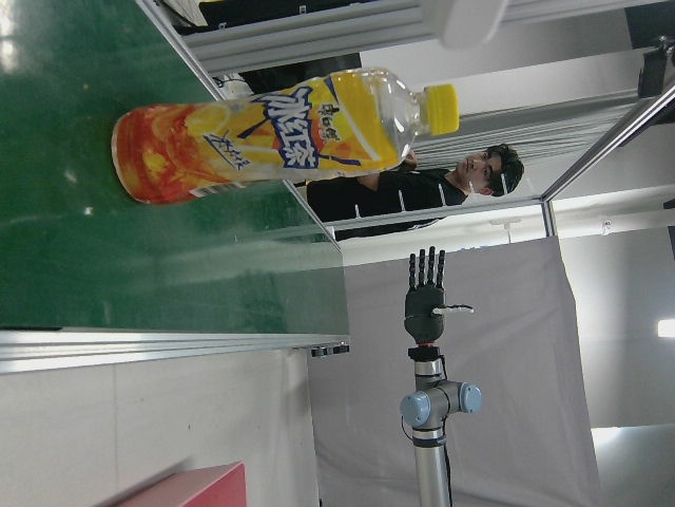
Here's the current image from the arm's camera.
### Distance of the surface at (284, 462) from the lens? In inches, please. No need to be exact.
about 52 in

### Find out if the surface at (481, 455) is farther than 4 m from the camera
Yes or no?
no

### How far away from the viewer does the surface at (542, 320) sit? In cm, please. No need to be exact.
about 166 cm

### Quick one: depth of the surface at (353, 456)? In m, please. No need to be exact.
about 1.71 m

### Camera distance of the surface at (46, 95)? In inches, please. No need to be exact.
about 10 in

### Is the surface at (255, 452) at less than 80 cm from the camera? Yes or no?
no

